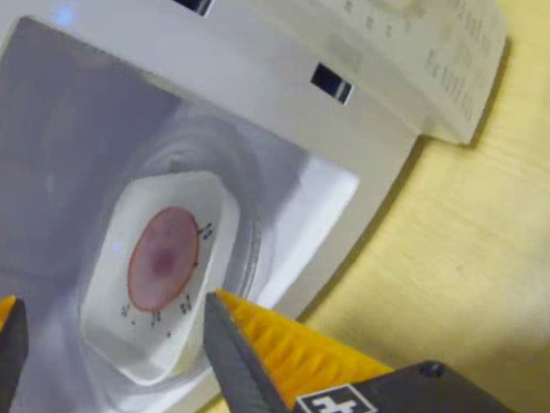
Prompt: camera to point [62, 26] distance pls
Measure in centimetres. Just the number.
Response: 9.7

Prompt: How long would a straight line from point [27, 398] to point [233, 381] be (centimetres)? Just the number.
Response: 22.5

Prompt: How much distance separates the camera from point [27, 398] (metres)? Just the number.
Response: 0.243

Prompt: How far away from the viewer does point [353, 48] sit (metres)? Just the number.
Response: 0.138

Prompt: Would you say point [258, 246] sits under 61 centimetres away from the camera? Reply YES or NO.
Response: YES

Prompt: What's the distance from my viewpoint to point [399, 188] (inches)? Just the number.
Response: 9.6

